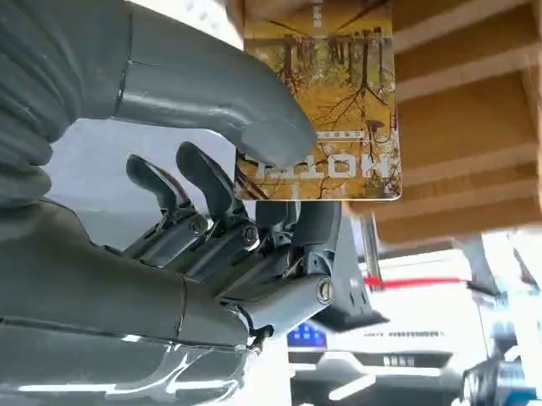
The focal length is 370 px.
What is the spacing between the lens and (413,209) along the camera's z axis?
8.60 inches

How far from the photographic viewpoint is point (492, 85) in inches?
7.36

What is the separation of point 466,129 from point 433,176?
0.030 metres

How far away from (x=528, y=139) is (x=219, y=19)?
165 millimetres

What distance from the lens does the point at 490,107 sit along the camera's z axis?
0.184 m

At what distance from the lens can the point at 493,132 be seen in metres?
0.179

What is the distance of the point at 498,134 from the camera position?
17.7 cm

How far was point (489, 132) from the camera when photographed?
180 millimetres

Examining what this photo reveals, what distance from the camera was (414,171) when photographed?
19.8cm

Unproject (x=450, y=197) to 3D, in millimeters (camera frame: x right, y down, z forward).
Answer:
(105, -3, 205)

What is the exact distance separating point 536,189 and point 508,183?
0.57 inches

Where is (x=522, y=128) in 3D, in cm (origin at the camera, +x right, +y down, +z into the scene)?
(12.5, -3.7, 17.1)

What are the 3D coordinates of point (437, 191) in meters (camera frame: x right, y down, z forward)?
(0.099, -0.007, 0.210)

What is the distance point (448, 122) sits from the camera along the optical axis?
7.71 inches

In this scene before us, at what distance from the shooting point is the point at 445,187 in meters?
0.208
